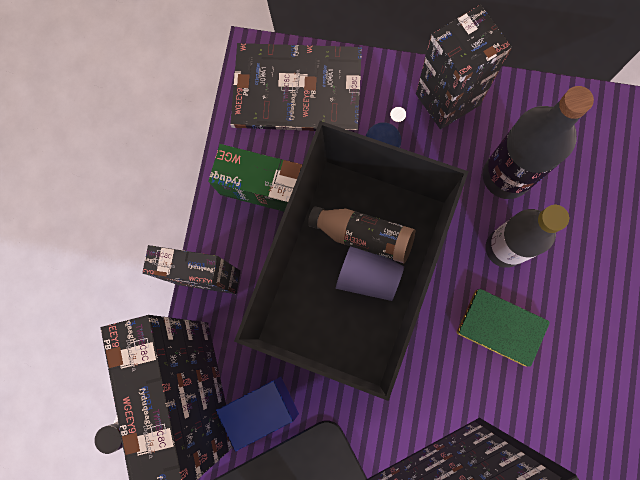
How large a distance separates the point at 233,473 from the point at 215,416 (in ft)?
0.37

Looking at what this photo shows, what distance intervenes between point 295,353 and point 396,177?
0.30 meters

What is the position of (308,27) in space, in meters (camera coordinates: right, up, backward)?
(-0.025, 0.466, -1.361)

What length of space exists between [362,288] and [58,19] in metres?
1.37

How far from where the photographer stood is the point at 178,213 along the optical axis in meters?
1.64

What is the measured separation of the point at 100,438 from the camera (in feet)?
2.26

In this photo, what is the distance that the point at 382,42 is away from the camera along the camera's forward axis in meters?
1.37

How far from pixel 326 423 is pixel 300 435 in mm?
41

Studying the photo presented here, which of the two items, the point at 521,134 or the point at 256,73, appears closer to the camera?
the point at 521,134

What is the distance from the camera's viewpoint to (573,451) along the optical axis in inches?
34.65

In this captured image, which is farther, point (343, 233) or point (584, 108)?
point (343, 233)

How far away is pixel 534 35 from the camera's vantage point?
122.6 centimetres

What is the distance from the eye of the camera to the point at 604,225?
92.9 cm

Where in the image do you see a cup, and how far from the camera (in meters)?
(369, 274), 0.862 meters

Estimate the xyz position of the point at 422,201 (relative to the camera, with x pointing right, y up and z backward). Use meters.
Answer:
(0.156, 0.059, -0.946)

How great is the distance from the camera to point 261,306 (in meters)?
0.84

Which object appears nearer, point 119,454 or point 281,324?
point 281,324

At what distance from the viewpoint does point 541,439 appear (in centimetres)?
88.5
